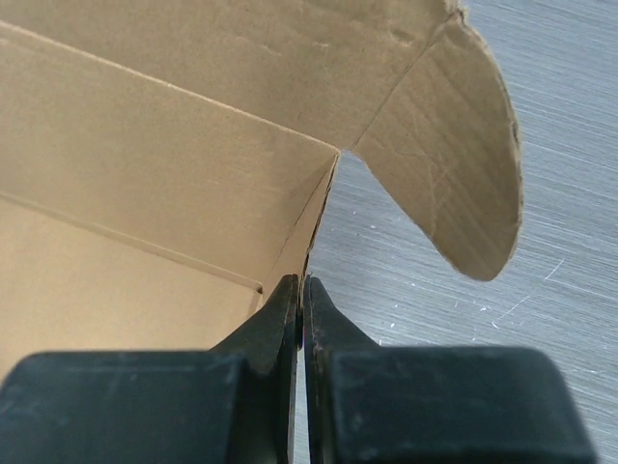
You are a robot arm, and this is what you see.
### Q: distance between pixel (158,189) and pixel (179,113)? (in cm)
around 8.2 centimetres

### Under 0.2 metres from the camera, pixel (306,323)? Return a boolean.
true

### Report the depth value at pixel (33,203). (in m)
around 0.321 metres

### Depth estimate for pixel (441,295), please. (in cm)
around 34.8 centimetres

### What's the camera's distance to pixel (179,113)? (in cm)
around 17.5 centimetres

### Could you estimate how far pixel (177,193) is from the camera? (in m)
around 0.241 metres

